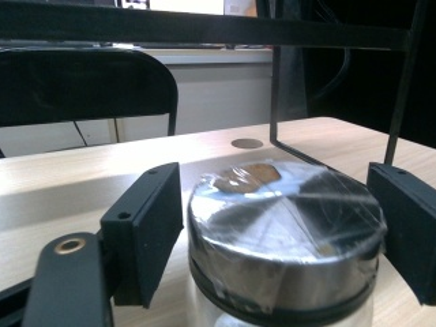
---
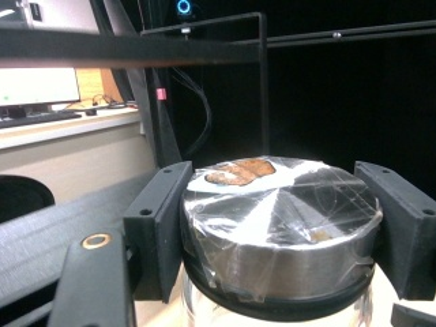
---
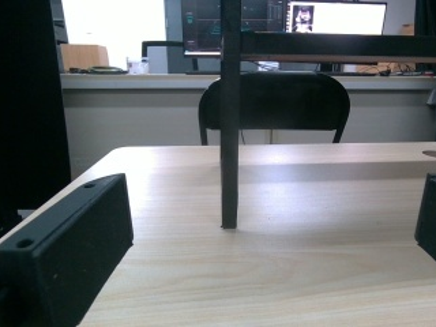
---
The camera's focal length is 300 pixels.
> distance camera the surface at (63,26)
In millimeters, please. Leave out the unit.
3856
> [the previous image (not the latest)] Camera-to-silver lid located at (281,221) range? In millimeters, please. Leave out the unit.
72
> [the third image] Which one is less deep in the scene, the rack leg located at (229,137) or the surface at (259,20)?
rack leg located at (229,137)
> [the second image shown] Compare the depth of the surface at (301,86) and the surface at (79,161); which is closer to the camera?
surface at (301,86)
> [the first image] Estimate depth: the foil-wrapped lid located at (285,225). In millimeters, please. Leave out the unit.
75
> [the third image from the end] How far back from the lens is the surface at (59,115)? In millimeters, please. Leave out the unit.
729
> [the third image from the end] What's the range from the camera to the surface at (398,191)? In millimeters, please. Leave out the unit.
80
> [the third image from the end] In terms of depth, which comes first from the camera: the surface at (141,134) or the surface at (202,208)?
surface at (202,208)
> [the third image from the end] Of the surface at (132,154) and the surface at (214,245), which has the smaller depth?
surface at (214,245)
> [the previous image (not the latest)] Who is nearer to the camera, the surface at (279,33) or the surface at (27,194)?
surface at (27,194)
